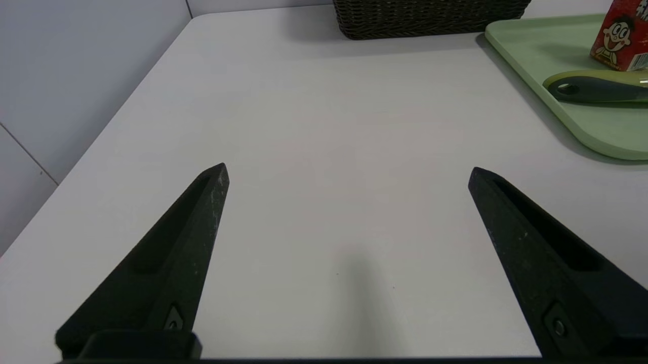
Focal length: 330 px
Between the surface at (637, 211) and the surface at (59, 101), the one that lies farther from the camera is the surface at (59, 101).
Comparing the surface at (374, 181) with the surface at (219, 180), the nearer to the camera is the surface at (219, 180).
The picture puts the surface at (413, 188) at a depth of 240 millimeters.
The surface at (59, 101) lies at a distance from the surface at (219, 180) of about 288 millimeters.
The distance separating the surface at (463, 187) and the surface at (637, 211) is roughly 108 millimeters.
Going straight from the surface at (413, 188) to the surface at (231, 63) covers 298 millimeters.
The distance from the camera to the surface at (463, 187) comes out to 237 millimeters.
